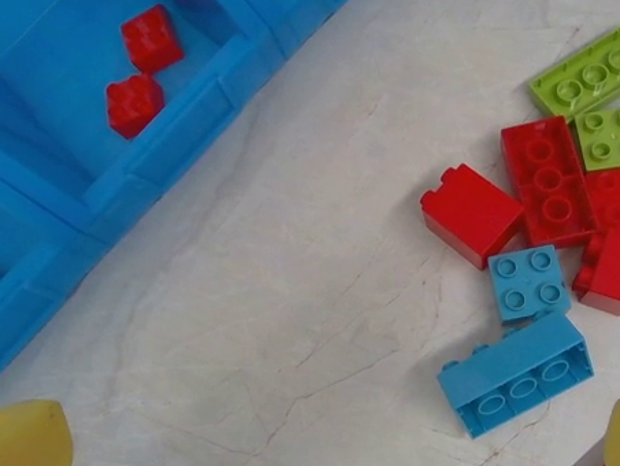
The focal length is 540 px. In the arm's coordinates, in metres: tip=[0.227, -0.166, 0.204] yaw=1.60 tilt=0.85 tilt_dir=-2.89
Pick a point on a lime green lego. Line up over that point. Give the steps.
Lime green lego: pixel (619, 59)
Spot straight below the gripper: (430, 430)
Offset right in the image ≈ 0.117 m
Offset up in the image ≈ 0.187 m
Image right, in the arm's axes = (cos(yaw), sin(yaw)) = (cos(1.60), sin(1.60)) = (-0.029, 1.000)
Image up, in the arm's axes = (-sin(yaw), cos(yaw)) = (-1.000, -0.029)
Move = offset right * image right + offset up * image up = 0.117 * (-0.029, 1.000) + 0.187 * (-1.000, -0.029) = (-0.190, 0.112) m
Target = tip + move = (0.227, -0.166) + (-0.190, 0.112) = (0.037, -0.054) m
Length of the move = sqrt((-0.190)^2 + 0.112^2) = 0.221 m
Lined up already (within 0.02 m)? 0.221 >= 0.02, so no
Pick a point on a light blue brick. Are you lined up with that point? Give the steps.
Light blue brick: pixel (509, 377)
Spot straight below the gripper: (430, 430)
Offset right in the image ≈ 0.039 m
Offset up in the image ≈ 0.021 m
Image right, in the arm's axes = (cos(yaw), sin(yaw)) = (cos(1.60), sin(1.60)) = (-0.029, 1.000)
Image up, in the arm's axes = (-sin(yaw), cos(yaw)) = (-1.000, -0.029)
Move = offset right * image right + offset up * image up = 0.039 * (-0.029, 1.000) + 0.021 * (-1.000, -0.029) = (-0.022, 0.038) m
Target = tip + move = (0.227, -0.166) + (-0.022, 0.038) = (0.205, -0.128) m
Length of the move = sqrt((-0.022)^2 + 0.038^2) = 0.044 m
Lined up (within 0.02 m)? 0.044 >= 0.02, so no
